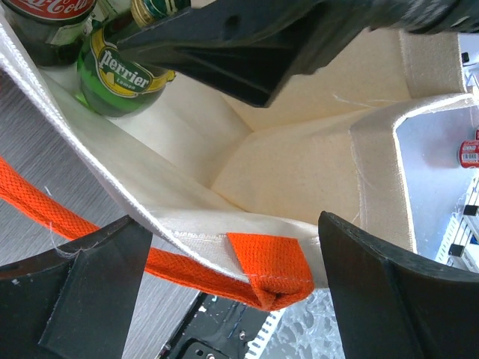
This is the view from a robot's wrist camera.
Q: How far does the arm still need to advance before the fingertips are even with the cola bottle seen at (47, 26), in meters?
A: Around 0.110 m forward.
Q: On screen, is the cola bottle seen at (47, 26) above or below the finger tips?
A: The cola bottle seen at (47, 26) appears above the finger tips in the image.
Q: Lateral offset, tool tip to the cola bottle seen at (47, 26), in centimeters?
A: Should be 12.0 cm to the left.
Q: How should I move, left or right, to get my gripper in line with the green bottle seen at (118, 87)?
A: I'd say left.
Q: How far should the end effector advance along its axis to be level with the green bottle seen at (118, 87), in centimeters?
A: Still 9.8 cm.
